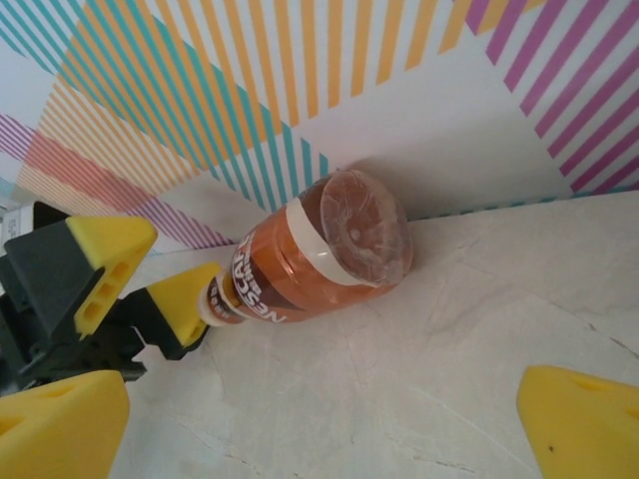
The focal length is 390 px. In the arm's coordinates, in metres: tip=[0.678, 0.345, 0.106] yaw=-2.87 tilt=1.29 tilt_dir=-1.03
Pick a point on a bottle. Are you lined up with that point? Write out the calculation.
Bottle: at (319, 249)
Where the gripper would land if lowered straight down: (474, 449)
Error right in the picture: about -0.012 m
Error up in the picture: about 0.057 m
Picture right, in the arm's axes = (cos(yaw), sin(yaw)) = (cos(-2.87), sin(-2.87)) = (-0.963, -0.268)
Picture up, in the arm's axes = (-sin(yaw), cos(yaw)) = (0.268, -0.963)
Move = error right * picture right + error up * picture up = -0.012 * (-0.963, -0.268) + 0.057 * (0.268, -0.963) = (0.027, -0.052) m
New position = tip + move = (0.678, 0.345) + (0.027, -0.052) = (0.705, 0.293) m
Length of the move = sqrt(0.027^2 + (-0.052)^2) = 0.059 m
Lined up (within 0.02 m)? 0.059 >= 0.02, so no
